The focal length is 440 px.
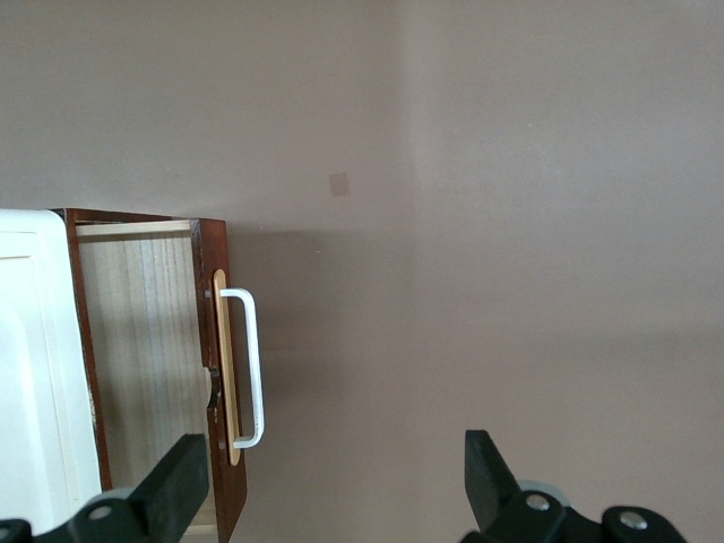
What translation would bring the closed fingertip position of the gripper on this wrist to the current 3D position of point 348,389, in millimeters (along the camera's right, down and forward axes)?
(-11, 104, 449)

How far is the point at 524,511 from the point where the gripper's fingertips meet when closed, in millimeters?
80

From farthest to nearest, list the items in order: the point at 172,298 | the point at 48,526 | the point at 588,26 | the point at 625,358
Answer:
the point at 625,358 → the point at 588,26 → the point at 172,298 → the point at 48,526

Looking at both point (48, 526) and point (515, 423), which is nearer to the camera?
point (48, 526)

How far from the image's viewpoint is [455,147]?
22.43 inches

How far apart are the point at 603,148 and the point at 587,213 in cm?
8.5

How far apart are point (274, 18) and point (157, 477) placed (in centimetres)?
58.4

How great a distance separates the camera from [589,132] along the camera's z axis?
1.852 feet

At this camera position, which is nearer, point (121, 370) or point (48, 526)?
point (48, 526)

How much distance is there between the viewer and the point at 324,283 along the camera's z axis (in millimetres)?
594

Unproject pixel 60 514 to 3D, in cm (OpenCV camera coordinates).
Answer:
(-24.9, 19.3, 35.8)

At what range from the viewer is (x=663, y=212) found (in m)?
0.58

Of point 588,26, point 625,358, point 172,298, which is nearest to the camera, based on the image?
point 172,298

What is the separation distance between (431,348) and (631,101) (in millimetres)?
412

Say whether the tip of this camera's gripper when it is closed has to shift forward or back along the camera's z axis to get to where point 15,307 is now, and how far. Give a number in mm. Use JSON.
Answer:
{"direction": "forward", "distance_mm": 165}

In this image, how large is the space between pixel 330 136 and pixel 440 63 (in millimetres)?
167

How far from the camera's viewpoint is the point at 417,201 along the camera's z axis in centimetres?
57.9

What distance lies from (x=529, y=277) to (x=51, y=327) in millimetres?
534

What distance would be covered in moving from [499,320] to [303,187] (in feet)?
1.05

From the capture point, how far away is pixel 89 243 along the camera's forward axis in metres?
0.43

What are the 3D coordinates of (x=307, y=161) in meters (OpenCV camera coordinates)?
(-0.077, -0.153, 0.575)

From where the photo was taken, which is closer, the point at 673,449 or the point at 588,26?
the point at 588,26

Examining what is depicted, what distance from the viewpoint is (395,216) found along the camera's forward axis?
1.909 feet

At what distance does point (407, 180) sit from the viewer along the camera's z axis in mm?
576

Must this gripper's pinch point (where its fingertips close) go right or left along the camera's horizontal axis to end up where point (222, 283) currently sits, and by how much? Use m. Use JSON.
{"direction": "left", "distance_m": 0.134}

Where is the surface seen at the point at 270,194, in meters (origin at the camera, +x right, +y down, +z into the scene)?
(-0.125, -0.111, 0.580)

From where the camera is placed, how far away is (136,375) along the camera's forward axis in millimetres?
452
